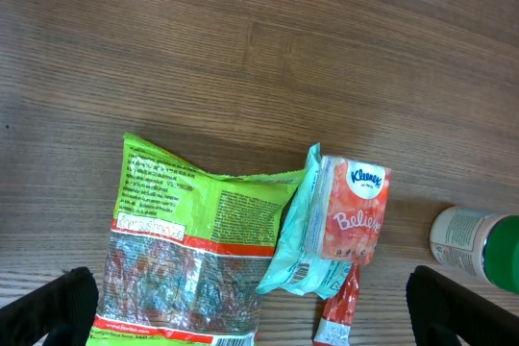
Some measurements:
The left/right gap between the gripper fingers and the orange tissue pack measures 3 inches to the right.
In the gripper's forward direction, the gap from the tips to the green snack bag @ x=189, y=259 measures 4 inches.
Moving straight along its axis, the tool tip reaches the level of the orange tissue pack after 5 inches.
